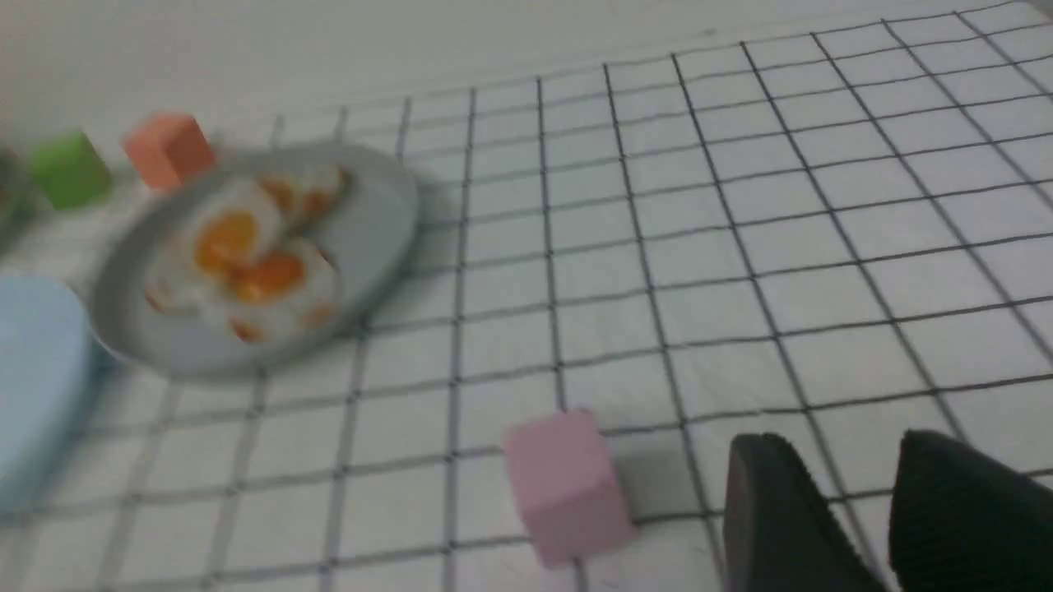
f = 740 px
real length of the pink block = 0.05 m.
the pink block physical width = 0.03 m.
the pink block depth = 0.24 m.
